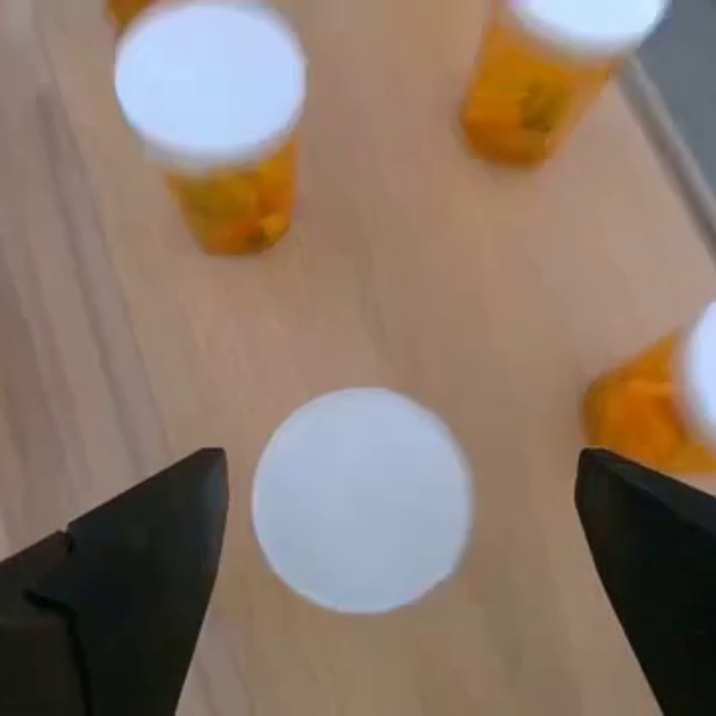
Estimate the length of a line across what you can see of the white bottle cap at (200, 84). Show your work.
Physical size ≈ 4.5 cm
Edge pixels: (116, 84), (303, 84)
Size in pixels = 303 - 116 = 187 px
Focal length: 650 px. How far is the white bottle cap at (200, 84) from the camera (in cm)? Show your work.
Distance = focal length × physical size / size in pixels = 650 × 4.5 / 187 = 15.6 cm
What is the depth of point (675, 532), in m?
0.080
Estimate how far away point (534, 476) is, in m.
0.206
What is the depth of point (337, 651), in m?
0.188
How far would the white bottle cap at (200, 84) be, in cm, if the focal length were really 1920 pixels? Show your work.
Distance = focal length × physical size / size in pixels = 1920 × 4.5 / 187 = 46.2 cm
